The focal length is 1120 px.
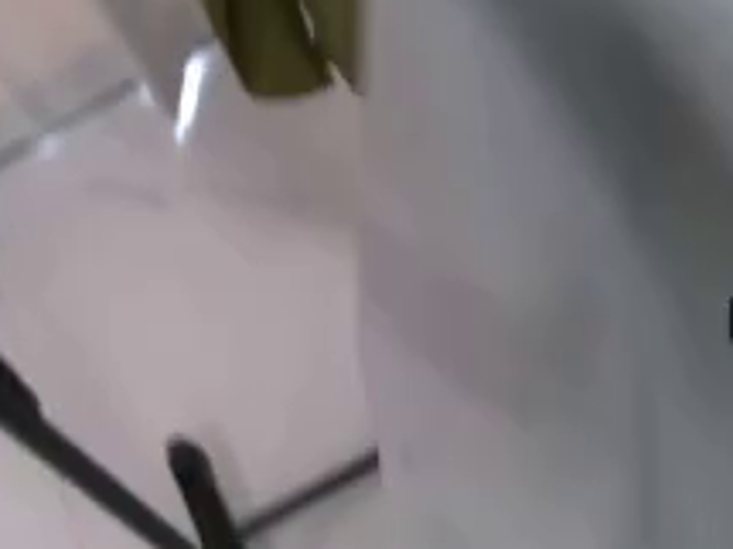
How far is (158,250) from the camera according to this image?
4.501ft

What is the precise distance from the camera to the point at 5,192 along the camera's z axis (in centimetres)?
148.7

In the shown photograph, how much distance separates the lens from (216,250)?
1350 mm

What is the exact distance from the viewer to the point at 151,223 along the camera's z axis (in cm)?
139.4

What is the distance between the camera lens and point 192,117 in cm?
147.4

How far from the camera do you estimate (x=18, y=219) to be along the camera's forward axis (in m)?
1.453

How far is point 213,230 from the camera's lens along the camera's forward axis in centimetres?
136.8
